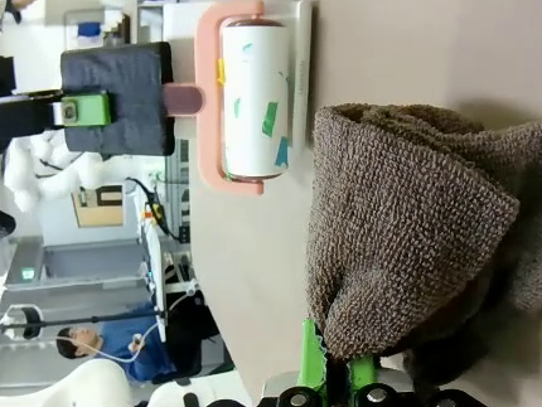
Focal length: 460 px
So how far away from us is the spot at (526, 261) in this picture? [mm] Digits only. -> 142
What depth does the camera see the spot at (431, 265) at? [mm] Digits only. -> 118
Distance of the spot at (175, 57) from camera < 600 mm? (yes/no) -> yes
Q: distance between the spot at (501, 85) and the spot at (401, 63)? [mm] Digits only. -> 67
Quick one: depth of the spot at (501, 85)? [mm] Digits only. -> 159
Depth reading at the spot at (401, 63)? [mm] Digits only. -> 218
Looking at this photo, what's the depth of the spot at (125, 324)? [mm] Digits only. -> 2520
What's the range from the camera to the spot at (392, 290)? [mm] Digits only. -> 119
